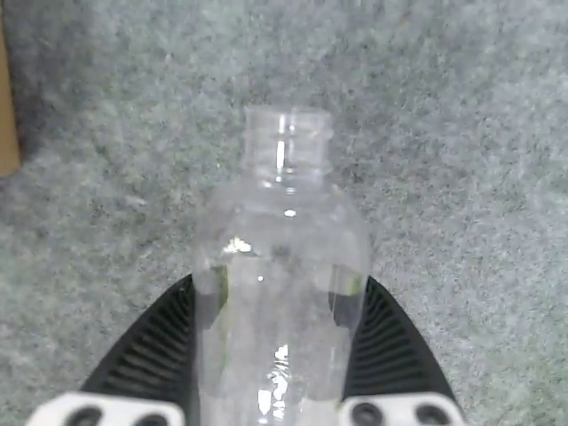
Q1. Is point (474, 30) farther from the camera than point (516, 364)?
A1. No

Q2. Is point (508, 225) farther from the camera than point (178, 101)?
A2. Yes

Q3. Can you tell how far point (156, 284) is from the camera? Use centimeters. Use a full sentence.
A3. From the lens, point (156, 284) is about 15.9 cm away.

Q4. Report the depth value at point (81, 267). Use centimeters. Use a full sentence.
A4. The camera is separated from point (81, 267) by 15.3 cm.

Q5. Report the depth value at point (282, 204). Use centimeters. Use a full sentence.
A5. The scene depth at point (282, 204) is 14.1 cm.

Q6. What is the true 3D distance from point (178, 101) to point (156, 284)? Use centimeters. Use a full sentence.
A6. A string stretched from point (178, 101) to point (156, 284) would measure 7.1 cm.

